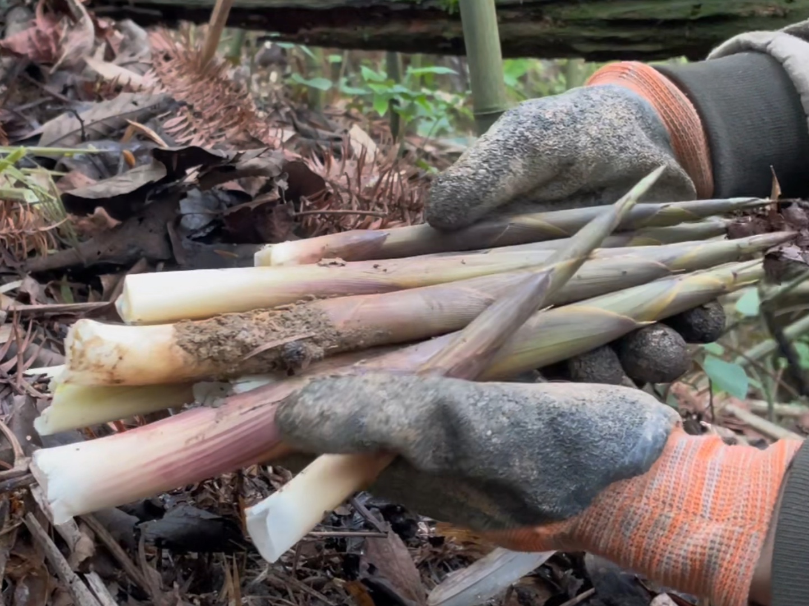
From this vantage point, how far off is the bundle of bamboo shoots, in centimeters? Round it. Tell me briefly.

Roughly 45 centimetres.

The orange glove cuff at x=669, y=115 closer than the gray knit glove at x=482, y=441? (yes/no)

No

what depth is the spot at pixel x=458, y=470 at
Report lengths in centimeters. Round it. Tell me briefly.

The depth is 41 centimetres.

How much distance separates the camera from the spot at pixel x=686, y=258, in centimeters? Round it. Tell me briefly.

Roughly 50 centimetres.

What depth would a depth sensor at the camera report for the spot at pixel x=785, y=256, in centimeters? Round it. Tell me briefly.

It's about 50 centimetres away.

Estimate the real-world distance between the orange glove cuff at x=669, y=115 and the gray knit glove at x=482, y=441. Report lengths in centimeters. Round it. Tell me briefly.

It's about 28 centimetres.

